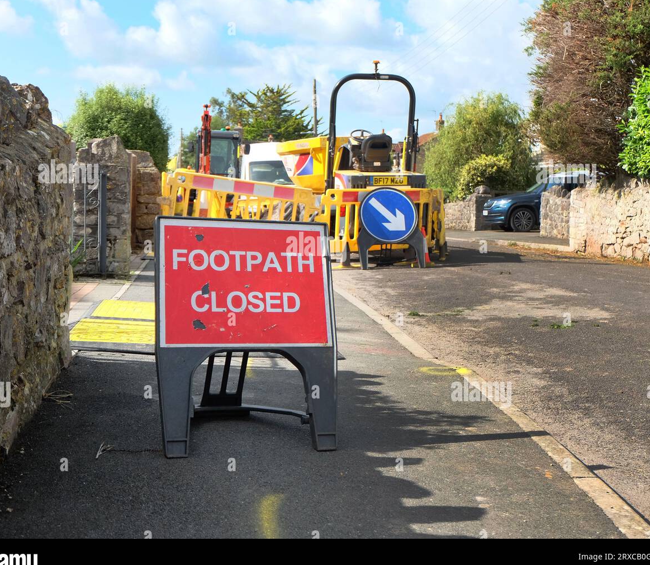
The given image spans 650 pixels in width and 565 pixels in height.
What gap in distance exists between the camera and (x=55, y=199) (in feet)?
18.8

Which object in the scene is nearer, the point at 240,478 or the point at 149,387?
the point at 240,478

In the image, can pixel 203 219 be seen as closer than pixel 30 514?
No

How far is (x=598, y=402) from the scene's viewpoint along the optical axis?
19.5ft

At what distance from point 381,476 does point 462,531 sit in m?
0.75

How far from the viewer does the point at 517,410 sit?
5.72 meters

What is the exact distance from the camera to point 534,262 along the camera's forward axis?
16385 mm

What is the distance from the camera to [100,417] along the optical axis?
5.03 meters

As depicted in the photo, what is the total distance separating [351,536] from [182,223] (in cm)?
217

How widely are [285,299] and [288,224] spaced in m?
0.47

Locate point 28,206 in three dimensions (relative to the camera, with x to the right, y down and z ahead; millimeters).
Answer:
(-1708, -438, 4739)

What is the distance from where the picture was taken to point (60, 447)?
14.6ft

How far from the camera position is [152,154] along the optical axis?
2691cm

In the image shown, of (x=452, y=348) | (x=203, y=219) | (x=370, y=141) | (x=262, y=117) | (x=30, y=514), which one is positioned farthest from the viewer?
(x=262, y=117)

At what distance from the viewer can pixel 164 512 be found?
3688 mm

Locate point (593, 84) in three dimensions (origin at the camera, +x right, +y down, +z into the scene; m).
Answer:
(5.53, -4.07, 17.03)

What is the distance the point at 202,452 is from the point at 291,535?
114 cm

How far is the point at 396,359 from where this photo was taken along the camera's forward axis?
24.3 feet

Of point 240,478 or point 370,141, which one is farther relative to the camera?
point 370,141

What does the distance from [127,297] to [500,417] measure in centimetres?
587

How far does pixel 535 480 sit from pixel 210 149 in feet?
64.4

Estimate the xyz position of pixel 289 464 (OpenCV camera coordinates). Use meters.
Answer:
(-0.19, 0.97, 4.42)

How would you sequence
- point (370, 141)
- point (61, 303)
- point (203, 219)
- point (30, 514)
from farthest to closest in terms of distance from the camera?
point (370, 141)
point (61, 303)
point (203, 219)
point (30, 514)
